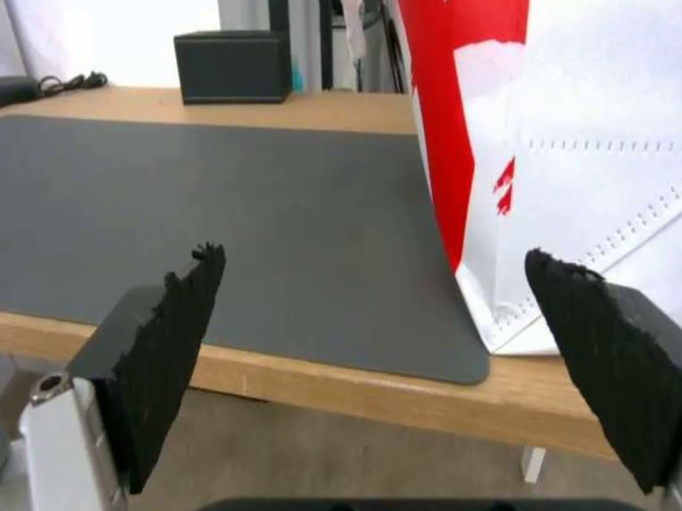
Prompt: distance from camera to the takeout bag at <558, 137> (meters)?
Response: About 0.198 m

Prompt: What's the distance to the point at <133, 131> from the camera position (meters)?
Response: About 0.597 m

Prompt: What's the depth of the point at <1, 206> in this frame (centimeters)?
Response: About 40.5 cm

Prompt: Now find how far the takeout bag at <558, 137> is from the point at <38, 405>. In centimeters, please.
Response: About 22.8 cm

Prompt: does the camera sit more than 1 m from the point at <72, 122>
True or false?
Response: False

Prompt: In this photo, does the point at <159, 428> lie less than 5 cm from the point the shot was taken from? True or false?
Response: False

